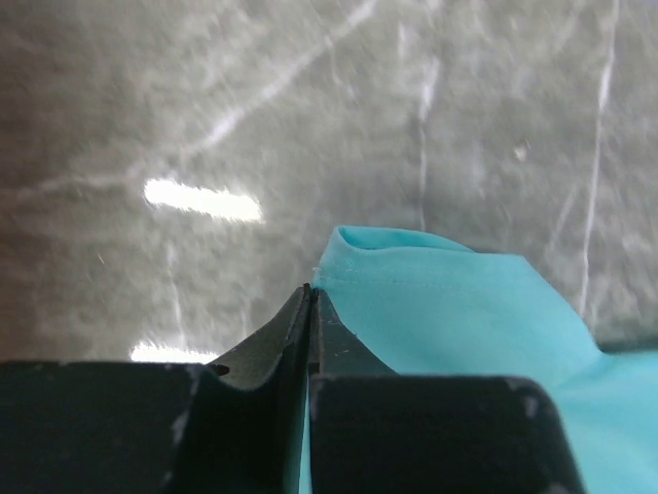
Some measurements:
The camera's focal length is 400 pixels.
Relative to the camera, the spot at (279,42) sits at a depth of 7.8 inches.
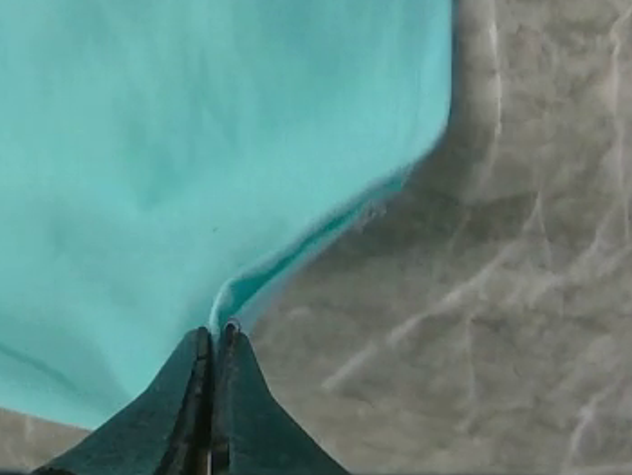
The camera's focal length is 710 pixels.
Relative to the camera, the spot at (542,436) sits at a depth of 9.5 inches.
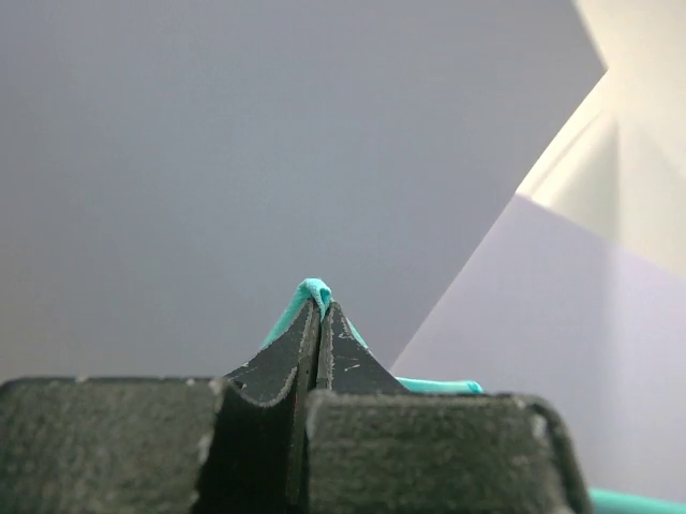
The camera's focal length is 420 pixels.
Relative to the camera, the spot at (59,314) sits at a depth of 24.2 inches.
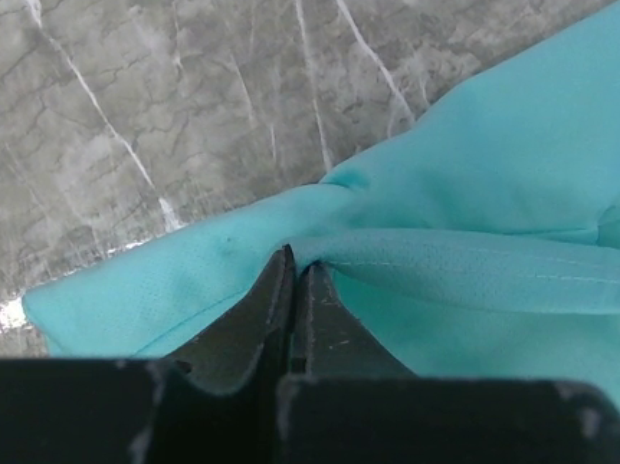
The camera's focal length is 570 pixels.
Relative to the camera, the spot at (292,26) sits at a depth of 8.3 inches.
